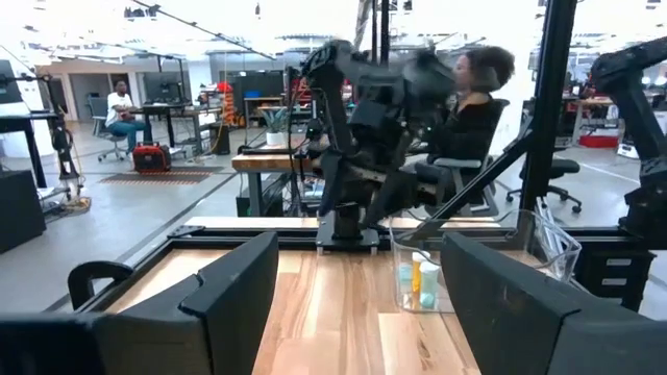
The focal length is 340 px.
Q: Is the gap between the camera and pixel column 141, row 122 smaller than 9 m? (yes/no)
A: yes
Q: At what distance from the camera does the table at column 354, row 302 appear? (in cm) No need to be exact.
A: 52
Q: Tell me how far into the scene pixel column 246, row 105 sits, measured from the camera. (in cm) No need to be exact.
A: 491
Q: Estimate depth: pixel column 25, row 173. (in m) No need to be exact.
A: 2.76
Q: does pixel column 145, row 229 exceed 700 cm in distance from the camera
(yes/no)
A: no
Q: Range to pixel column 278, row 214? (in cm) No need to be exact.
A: 224
